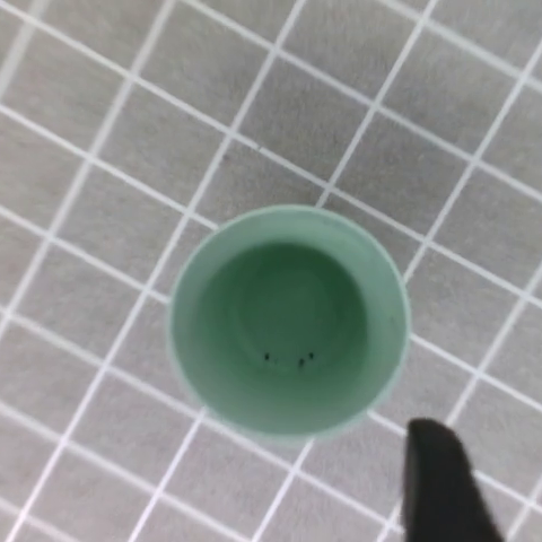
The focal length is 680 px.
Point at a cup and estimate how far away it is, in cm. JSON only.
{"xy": [288, 330], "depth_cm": 33.4}
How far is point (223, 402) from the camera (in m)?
0.250
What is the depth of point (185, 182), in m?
0.336
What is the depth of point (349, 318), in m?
0.330
